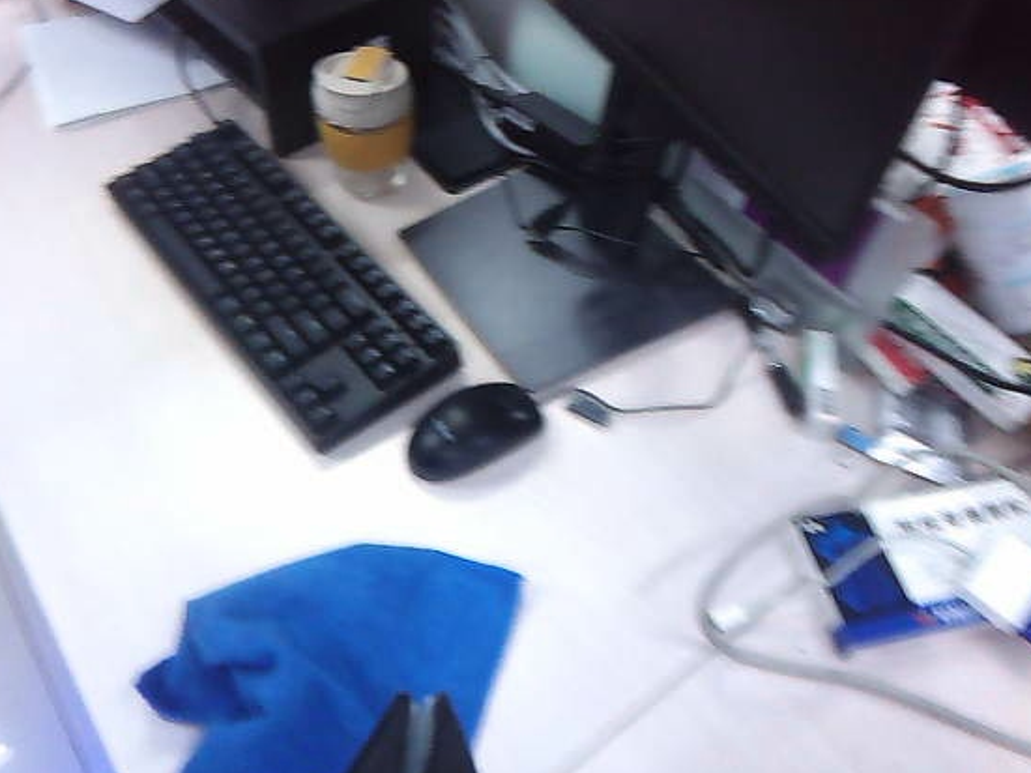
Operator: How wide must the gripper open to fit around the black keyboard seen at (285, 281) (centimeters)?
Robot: about 13.7 cm
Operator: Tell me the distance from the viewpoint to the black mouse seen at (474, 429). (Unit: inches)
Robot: about 24.7 in
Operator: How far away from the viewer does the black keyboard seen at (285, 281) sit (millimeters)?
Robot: about 706 mm
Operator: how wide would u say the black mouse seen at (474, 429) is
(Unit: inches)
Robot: about 2.4 in
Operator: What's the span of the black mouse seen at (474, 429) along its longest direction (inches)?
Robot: about 4.3 in
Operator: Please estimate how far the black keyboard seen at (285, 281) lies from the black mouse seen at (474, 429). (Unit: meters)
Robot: about 0.213 m
